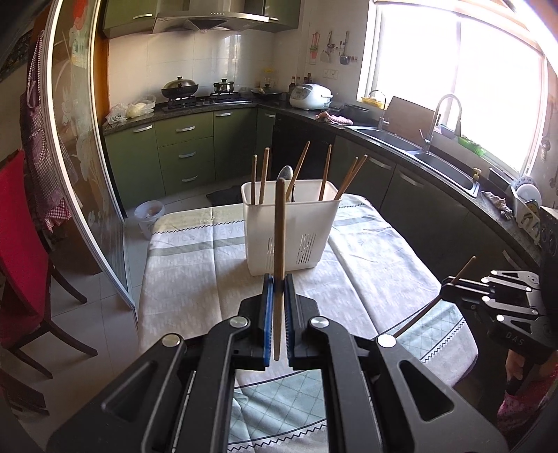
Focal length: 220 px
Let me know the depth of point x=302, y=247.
0.357 metres

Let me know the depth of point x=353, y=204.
0.601 metres

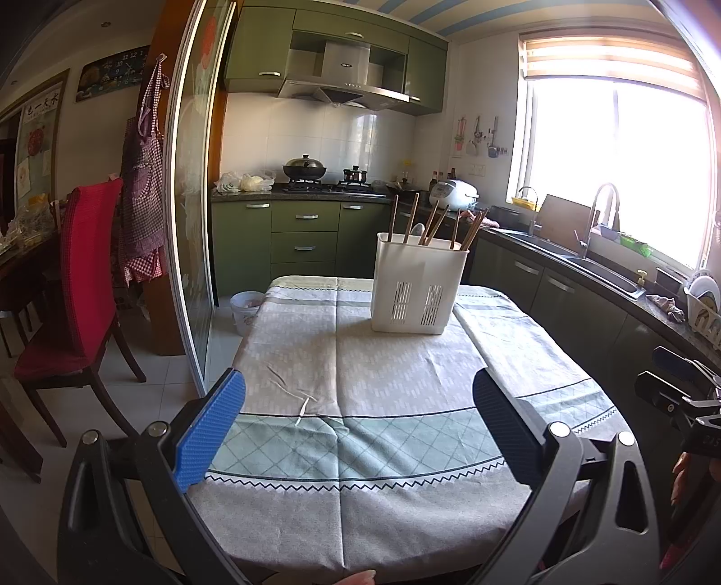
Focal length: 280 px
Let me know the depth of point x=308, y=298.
0.560 metres

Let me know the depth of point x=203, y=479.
0.190 metres

